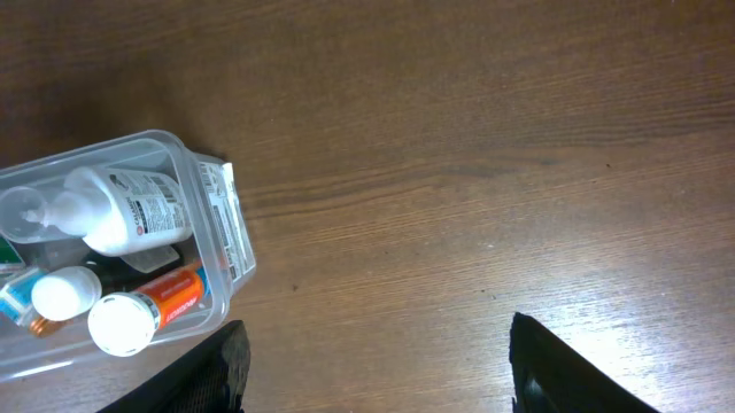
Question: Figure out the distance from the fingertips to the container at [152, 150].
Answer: 21 cm

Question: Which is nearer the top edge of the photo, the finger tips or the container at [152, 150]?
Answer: the container at [152, 150]

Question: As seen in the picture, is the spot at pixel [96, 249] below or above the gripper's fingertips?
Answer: above

